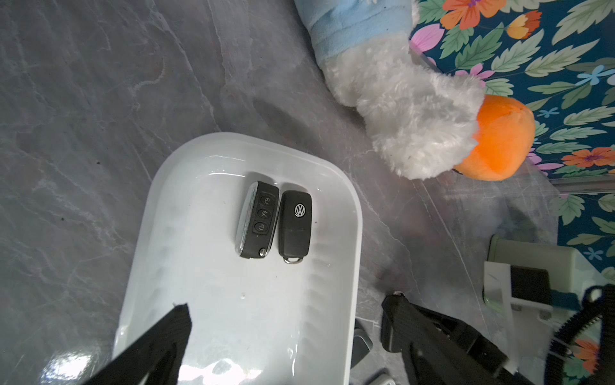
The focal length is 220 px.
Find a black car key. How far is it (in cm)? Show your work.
Position in the image: (295, 206)
Edge pixels: (279, 226), (311, 228)
Apparent span = √((311 − 279)² + (228 − 226)²) = 32 px
Physical span ≈ 3.3 cm
Depth = focal length × physical span ÷ apparent span = 220 × 3.3 ÷ 32 = 22.7 cm
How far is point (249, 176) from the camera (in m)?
0.214
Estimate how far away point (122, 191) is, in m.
0.173
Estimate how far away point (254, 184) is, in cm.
20.3
